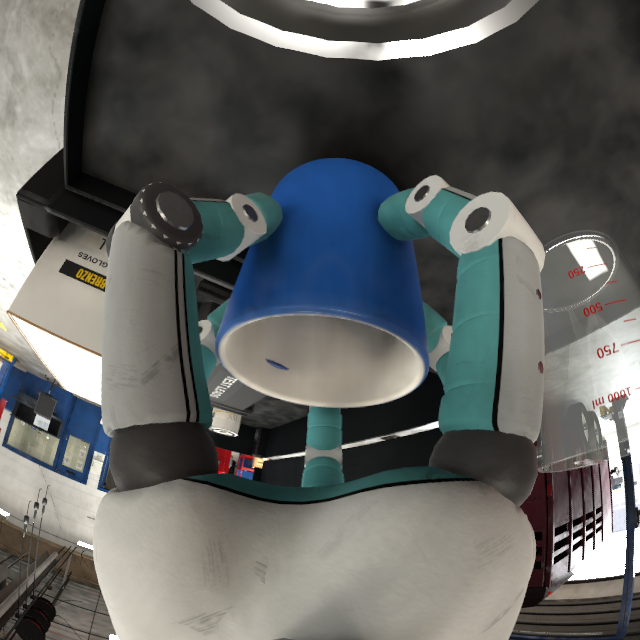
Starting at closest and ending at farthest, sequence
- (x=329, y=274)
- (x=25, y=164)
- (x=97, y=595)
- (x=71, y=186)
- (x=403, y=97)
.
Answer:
(x=329, y=274) → (x=403, y=97) → (x=71, y=186) → (x=25, y=164) → (x=97, y=595)

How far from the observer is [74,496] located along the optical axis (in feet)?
16.782

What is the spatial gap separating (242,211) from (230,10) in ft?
0.269

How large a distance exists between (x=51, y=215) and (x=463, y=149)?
270 mm

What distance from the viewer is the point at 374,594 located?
24mm

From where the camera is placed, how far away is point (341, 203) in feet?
0.374

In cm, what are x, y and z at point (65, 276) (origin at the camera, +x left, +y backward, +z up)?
(19.3, -18.6, 3.3)

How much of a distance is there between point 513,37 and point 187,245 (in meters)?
0.166

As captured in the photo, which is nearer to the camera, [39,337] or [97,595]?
[39,337]

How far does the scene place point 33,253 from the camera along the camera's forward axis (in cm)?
19.3

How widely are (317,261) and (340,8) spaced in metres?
0.110

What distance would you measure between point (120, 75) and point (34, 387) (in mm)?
8753

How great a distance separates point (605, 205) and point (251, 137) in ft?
0.767

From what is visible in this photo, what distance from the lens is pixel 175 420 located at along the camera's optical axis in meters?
0.042

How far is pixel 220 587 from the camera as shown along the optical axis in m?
0.027

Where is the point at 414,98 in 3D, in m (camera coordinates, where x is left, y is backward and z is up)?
(-0.047, -0.126, 0.109)

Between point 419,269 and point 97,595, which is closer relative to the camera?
point 419,269

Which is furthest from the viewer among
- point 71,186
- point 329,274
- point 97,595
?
point 97,595

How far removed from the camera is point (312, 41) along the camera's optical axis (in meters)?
0.084

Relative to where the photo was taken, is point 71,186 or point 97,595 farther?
point 97,595

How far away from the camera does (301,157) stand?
0.164 meters

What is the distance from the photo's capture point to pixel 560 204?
15.6 centimetres

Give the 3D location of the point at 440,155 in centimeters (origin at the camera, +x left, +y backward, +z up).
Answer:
(-6.6, -15.1, 9.1)
